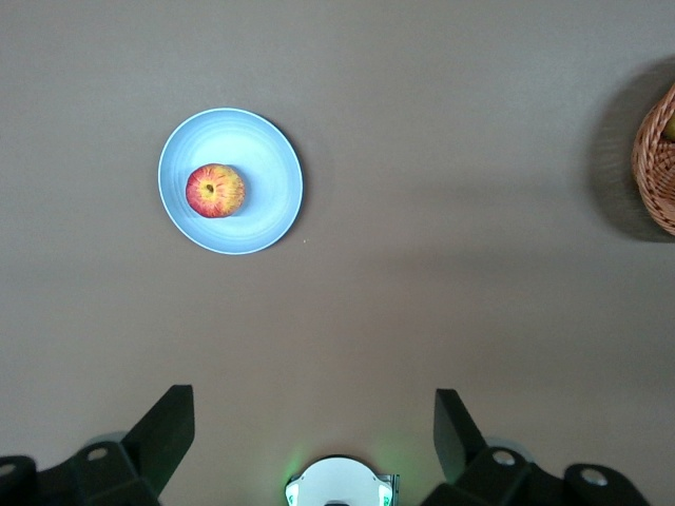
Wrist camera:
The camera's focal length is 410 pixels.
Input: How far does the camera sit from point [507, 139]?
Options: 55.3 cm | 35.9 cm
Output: 55.3 cm
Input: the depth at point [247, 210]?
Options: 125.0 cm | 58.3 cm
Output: 58.3 cm
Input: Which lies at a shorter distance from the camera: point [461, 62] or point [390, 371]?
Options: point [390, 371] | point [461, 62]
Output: point [461, 62]
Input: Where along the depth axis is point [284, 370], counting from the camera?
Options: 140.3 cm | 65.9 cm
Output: 65.9 cm
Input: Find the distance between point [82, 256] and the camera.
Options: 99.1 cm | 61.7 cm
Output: 61.7 cm
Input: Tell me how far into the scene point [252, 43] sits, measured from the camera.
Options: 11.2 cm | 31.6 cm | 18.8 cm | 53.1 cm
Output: 53.1 cm
